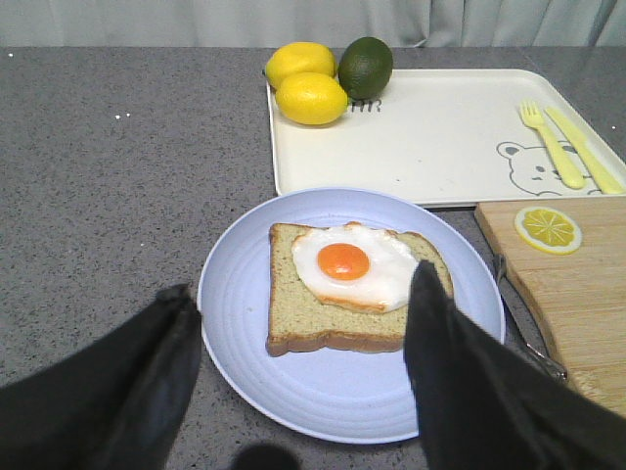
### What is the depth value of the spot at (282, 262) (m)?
0.379 m.

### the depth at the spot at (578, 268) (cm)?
40.2 cm.

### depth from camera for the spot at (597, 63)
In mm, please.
733 mm.

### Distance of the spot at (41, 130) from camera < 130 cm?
Yes.

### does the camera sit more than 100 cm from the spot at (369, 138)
No.

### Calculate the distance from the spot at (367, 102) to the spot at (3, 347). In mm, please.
455 mm.

